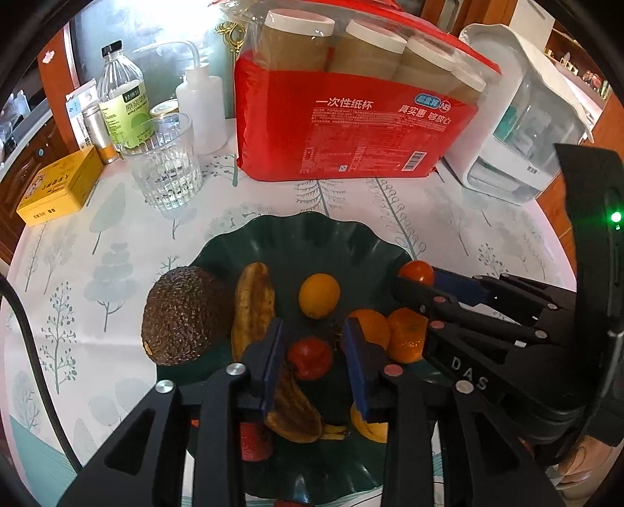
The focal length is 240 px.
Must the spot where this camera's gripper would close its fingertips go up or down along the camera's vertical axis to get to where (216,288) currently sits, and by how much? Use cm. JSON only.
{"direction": "up", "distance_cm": 2.0}

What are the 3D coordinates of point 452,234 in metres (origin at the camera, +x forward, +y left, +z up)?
(0.275, -0.187, 0.040)

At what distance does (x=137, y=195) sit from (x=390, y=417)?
0.33 meters

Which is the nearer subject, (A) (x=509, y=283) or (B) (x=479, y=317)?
(B) (x=479, y=317)

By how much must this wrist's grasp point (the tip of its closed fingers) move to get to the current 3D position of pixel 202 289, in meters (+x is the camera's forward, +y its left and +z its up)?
(0.005, 0.066, 0.020)

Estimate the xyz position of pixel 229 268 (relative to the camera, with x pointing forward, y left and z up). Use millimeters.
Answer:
(192, 68, -4)

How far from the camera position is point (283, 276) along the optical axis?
20.5cm

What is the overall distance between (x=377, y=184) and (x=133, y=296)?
0.31m

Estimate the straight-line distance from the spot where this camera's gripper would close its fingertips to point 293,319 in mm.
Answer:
62

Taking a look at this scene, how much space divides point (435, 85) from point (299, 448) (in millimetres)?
345

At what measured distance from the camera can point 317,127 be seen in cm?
20.1

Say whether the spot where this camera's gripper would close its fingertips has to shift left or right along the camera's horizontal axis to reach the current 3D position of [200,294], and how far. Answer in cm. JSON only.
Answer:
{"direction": "left", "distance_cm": 6.6}

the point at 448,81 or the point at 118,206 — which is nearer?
the point at 448,81

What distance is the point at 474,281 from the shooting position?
0.447 feet

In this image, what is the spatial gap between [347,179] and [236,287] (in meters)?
0.20

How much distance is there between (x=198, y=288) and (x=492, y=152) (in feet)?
1.30

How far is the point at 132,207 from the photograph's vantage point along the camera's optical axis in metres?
0.23

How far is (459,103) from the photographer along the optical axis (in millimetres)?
183

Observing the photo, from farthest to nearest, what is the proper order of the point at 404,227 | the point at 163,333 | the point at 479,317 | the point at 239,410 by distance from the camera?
the point at 404,227, the point at 163,333, the point at 479,317, the point at 239,410

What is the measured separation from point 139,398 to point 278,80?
0.28 meters

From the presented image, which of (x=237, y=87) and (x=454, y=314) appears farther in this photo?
(x=237, y=87)

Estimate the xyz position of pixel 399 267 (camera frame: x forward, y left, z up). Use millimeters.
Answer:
(211, -82, -3)

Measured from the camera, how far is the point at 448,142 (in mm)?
245

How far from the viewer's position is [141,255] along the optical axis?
203 mm

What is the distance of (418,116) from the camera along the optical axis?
201 millimetres

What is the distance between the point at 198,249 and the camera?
0.710 feet

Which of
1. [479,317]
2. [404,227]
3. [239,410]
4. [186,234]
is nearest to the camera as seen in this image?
[239,410]
